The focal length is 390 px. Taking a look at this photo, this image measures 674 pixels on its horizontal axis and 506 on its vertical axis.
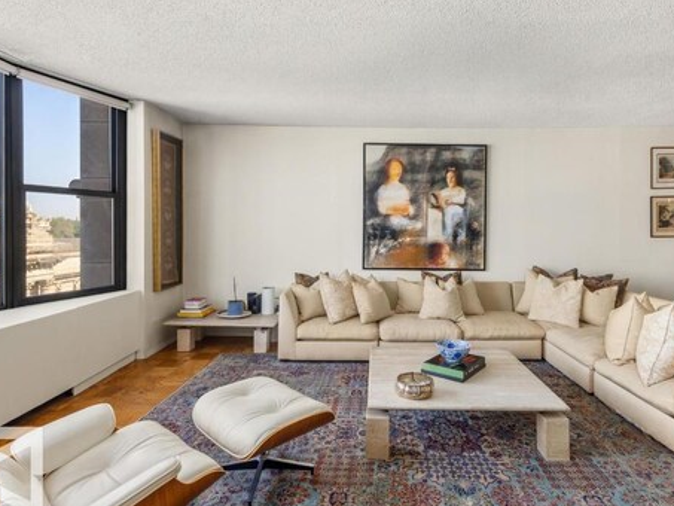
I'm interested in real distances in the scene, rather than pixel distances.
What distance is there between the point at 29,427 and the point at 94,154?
2351 mm

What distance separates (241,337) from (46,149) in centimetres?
263

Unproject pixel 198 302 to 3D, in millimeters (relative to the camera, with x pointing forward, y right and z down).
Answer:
(4568, -1487, 533)

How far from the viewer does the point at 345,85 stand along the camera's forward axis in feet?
10.6

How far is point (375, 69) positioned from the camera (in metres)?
2.86

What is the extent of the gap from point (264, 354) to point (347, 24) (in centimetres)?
326

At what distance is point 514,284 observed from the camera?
4.33m

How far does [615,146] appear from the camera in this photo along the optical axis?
13.9 feet

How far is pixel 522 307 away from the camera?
4165 mm

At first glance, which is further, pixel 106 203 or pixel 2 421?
pixel 106 203

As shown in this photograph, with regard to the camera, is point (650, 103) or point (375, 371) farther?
point (650, 103)

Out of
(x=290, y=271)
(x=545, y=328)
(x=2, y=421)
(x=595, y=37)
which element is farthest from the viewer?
(x=290, y=271)

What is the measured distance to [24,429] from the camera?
9.13ft

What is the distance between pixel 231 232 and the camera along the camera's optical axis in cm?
486

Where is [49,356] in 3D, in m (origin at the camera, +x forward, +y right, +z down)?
(3.14, -2.03, 0.73)

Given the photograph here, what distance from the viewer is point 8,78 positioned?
3192mm

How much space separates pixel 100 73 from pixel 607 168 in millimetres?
5265

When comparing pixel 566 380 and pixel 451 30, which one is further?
pixel 566 380

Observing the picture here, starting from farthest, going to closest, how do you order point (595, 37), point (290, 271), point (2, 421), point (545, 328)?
point (290, 271) → point (545, 328) → point (2, 421) → point (595, 37)

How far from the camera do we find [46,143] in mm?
3531

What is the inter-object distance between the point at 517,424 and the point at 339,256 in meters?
2.71

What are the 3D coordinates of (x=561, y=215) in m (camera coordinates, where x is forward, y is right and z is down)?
(4.39, 2.75, -0.47)

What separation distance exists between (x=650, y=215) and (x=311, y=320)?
13.8ft
